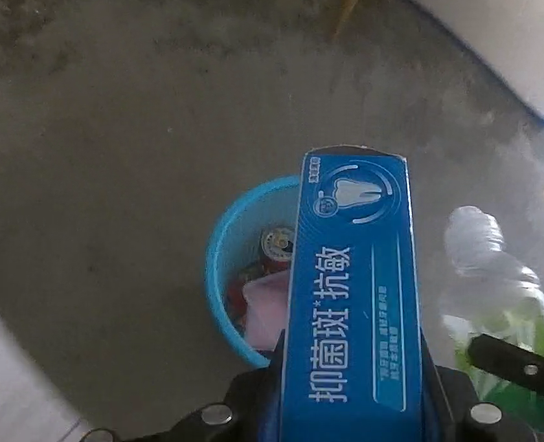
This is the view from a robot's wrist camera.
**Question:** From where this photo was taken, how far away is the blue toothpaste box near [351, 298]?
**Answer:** 9.9 cm

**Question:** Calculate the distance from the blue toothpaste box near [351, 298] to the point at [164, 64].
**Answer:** 84.2 cm

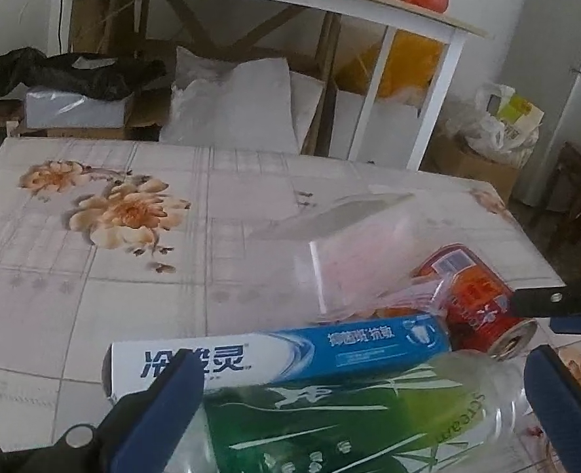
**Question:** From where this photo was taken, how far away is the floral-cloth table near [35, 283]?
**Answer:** 27.5 cm

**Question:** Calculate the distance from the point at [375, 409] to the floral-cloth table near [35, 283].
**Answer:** 27.0 cm

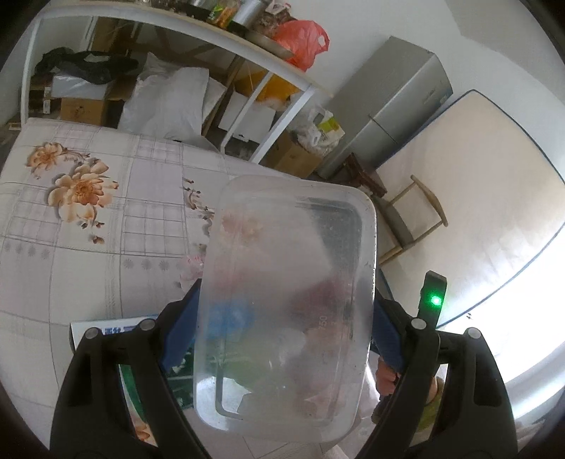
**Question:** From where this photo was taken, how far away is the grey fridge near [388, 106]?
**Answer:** 142.7 cm

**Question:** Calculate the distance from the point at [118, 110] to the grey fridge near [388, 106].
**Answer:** 183.4 cm

